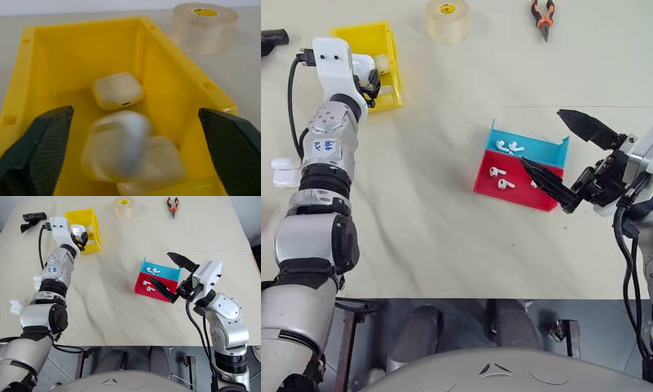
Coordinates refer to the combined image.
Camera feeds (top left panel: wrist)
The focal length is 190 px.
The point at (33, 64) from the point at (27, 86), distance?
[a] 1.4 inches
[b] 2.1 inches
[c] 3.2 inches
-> [a]
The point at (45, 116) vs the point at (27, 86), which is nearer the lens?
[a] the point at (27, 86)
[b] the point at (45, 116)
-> [b]
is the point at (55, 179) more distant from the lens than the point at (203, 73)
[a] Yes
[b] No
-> [b]
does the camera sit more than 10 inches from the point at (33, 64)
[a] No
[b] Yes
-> [a]
